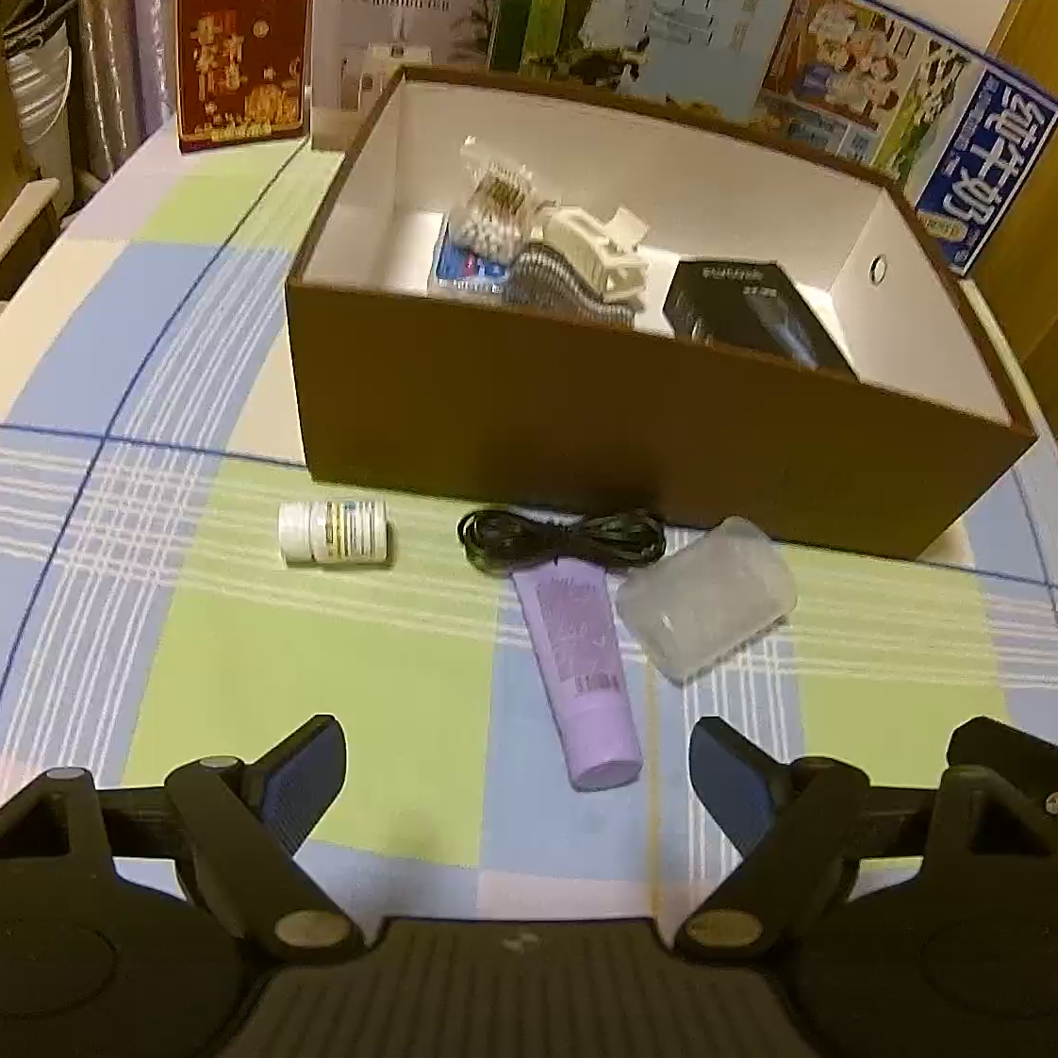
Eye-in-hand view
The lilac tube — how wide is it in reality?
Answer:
roughly 1.3 in
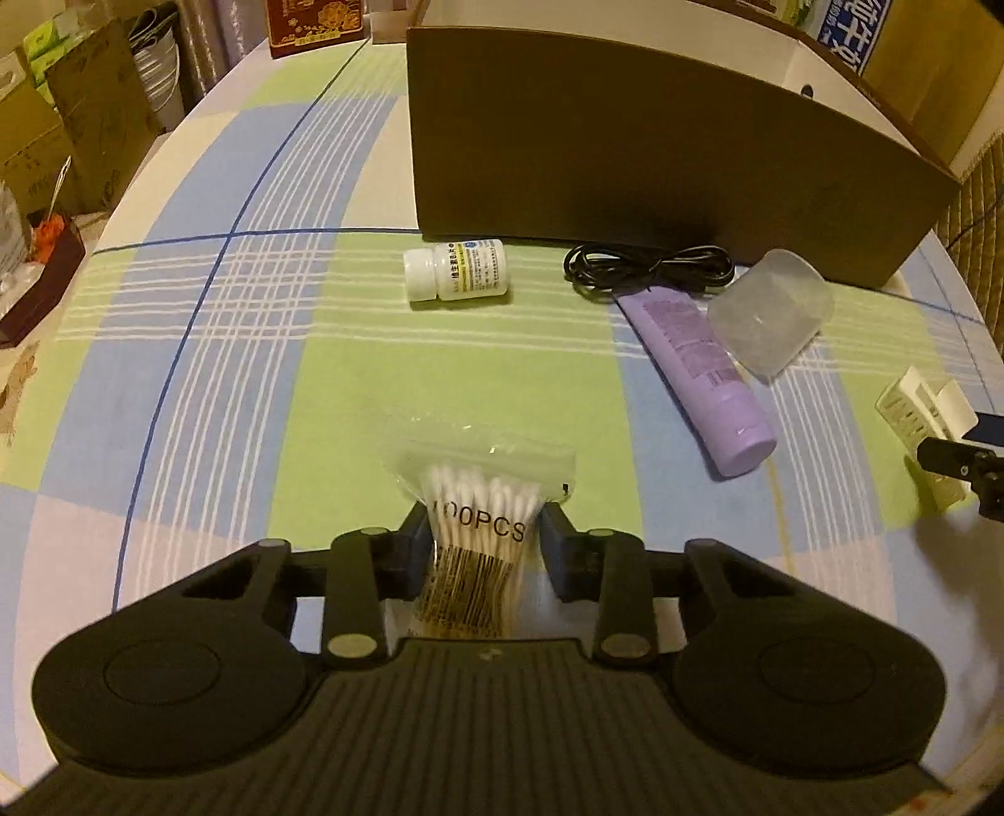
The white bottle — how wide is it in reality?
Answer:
roughly 1.0 in
